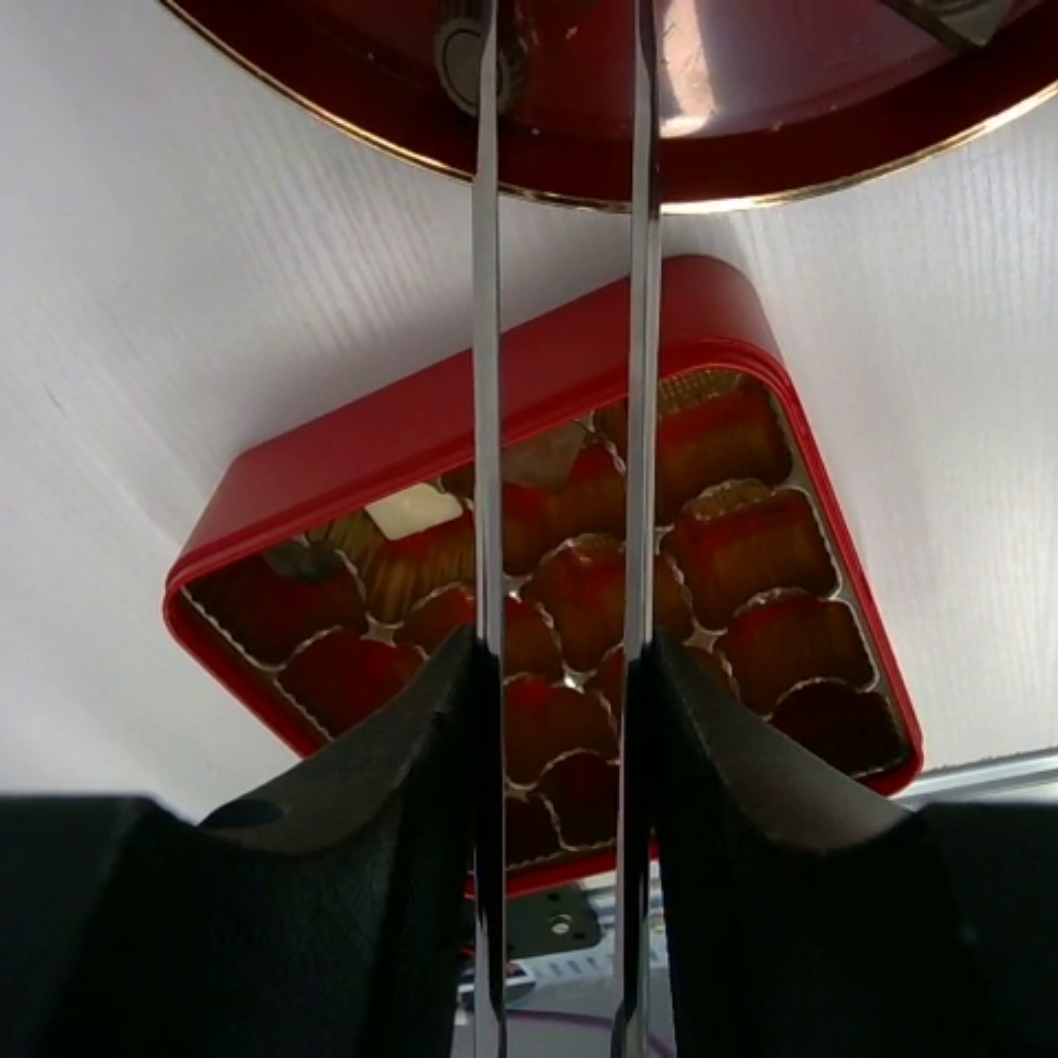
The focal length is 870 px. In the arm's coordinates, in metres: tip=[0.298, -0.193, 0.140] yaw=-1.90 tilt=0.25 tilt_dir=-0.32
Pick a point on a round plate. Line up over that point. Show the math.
Round plate: pixel (792, 98)
Spot straight below the gripper: (564, 435)
Gap right in the image ≈ 0.055 m
Gap up in the image ≈ 0.066 m
Image right, in the arm's axes = (cos(yaw), sin(yaw)) = (cos(-1.90), sin(-1.90)) = (-0.323, -0.946)
Image up, in the arm's axes = (-sin(yaw), cos(yaw)) = (0.946, -0.323)
Move = gap right * image right + gap up * image up = 0.055 * (-0.323, -0.946) + 0.066 * (0.946, -0.323) = (0.045, -0.073) m
New position = tip + move = (0.298, -0.193) + (0.045, -0.073) = (0.343, -0.266) m
Distance to move = sqrt(0.045^2 + (-0.073)^2) = 0.086 m
Already lined up (within 0.02 m)? 0.086 >= 0.02, so no
